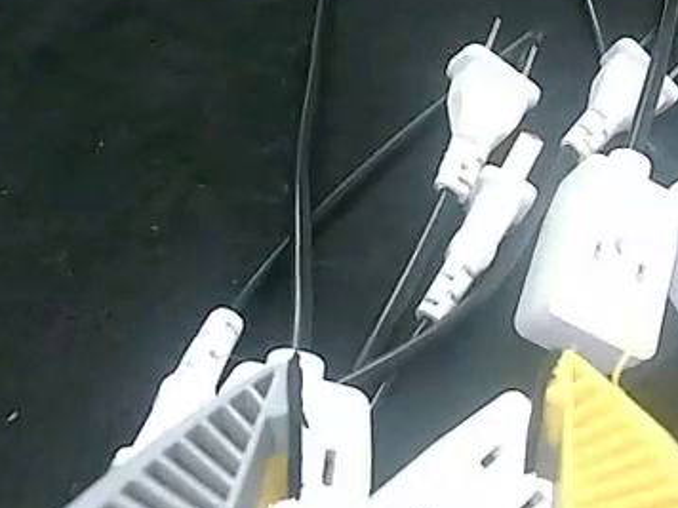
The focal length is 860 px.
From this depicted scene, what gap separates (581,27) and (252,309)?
0.150m

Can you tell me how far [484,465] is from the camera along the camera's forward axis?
0.171 metres

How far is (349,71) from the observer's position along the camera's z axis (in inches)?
9.28

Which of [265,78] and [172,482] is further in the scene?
[265,78]

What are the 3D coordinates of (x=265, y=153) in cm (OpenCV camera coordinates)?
(-1.8, -2.5, 21.5)

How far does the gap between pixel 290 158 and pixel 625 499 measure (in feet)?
0.451

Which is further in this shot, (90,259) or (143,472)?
(90,259)

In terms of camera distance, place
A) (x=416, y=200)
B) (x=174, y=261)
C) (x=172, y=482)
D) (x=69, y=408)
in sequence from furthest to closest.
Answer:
(x=416, y=200), (x=174, y=261), (x=69, y=408), (x=172, y=482)

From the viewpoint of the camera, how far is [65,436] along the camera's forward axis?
0.172 m

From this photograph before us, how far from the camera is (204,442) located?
0.109 m

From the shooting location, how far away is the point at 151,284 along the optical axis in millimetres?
191

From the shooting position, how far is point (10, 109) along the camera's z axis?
7.92 inches

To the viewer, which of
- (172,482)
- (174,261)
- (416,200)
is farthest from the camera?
(416,200)

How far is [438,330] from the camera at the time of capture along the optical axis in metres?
0.195

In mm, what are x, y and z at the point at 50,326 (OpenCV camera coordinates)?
(-59, 15, 181)

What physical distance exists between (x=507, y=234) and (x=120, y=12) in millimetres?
112

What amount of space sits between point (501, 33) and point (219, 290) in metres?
0.125

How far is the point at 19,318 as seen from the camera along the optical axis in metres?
0.180

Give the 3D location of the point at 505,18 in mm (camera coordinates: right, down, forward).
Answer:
(51, -72, 264)

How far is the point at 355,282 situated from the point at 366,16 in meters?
0.085

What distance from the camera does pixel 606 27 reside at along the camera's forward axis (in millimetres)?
277

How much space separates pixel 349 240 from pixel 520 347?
0.049 meters

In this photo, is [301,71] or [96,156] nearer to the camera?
[96,156]
